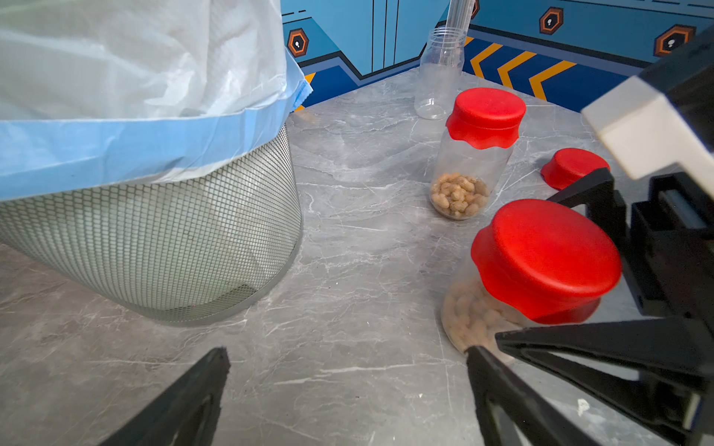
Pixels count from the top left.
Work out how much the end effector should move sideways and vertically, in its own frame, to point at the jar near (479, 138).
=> 0.129 m right, then 0.043 m up
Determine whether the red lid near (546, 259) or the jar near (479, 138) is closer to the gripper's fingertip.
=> red lid
